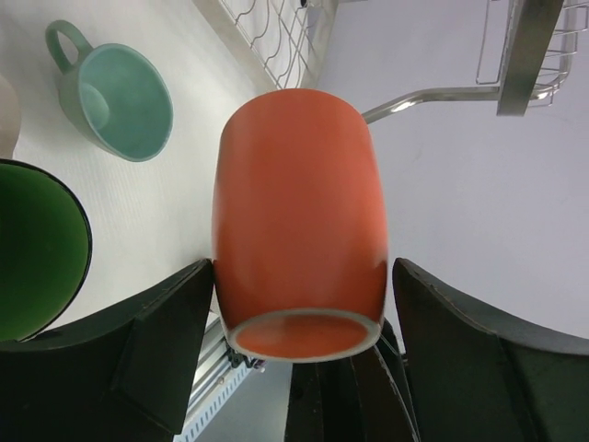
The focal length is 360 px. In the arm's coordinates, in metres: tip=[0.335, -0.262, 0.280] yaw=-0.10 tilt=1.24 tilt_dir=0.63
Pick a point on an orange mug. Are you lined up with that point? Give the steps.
Orange mug: pixel (301, 253)
Spot straight below the gripper: (301, 267)
Gap right in the picture ≈ -0.023 m
Gap up in the picture ≈ 0.013 m
Picture right, in the arm's axes = (cos(yaw), sin(yaw)) = (cos(-0.10), sin(-0.10)) = (0.995, -0.100)
Picture up, in the arm's axes = (-sin(yaw), cos(yaw)) = (0.100, 0.995)
Move = gap right * picture right + gap up * picture up = -0.023 * (0.995, -0.100) + 0.013 * (0.100, 0.995) = (-0.022, 0.015) m
Goal = tip + move = (0.335, -0.262) + (-0.022, 0.015) = (0.313, -0.247) m
Length of the move = sqrt((-0.022)^2 + 0.015^2) = 0.027 m
Lined up (within 0.02 m)? 0.027 >= 0.02, so no
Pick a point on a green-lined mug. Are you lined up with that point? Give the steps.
Green-lined mug: pixel (113, 92)
Spot straight below the gripper: (301, 267)
Gap right in the picture ≈ 0.106 m, ignoring height (the point only appears left of the landing spot because of the viewpoint)
Gap up in the picture ≈ 0.102 m
Picture right, in the arm's axes = (cos(yaw), sin(yaw)) = (cos(-0.10), sin(-0.10)) = (0.995, -0.100)
Picture up, in the arm's axes = (-sin(yaw), cos(yaw)) = (0.100, 0.995)
Move = gap right * picture right + gap up * picture up = 0.106 * (0.995, -0.100) + 0.102 * (0.100, 0.995) = (0.116, 0.091) m
Goal = tip + move = (0.335, -0.262) + (0.116, 0.091) = (0.451, -0.171) m
Length of the move = sqrt(0.116^2 + 0.091^2) = 0.147 m
Lined up (within 0.02 m)? 0.147 >= 0.02, so no
